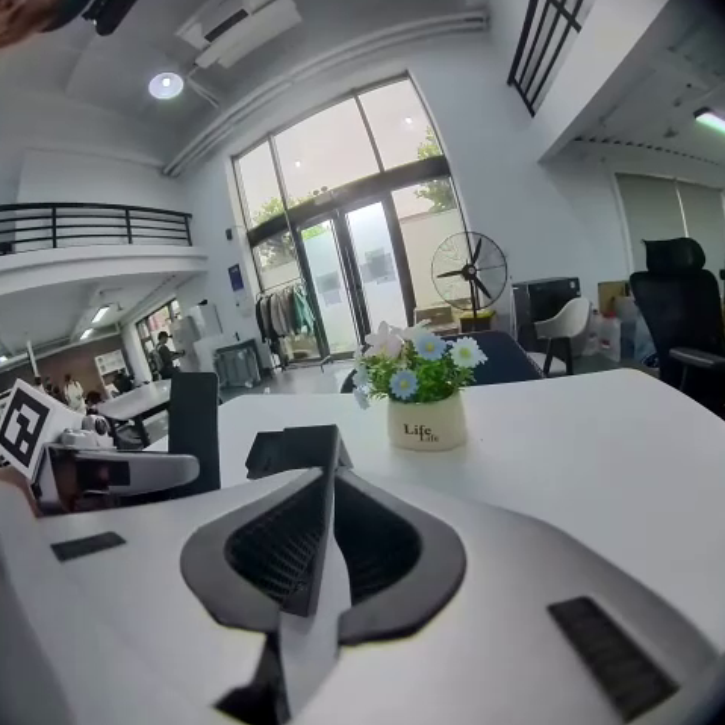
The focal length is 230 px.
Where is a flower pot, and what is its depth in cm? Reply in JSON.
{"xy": [433, 427], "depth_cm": 29.0}
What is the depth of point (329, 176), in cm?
306.2
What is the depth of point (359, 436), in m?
0.39
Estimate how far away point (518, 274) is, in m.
2.27
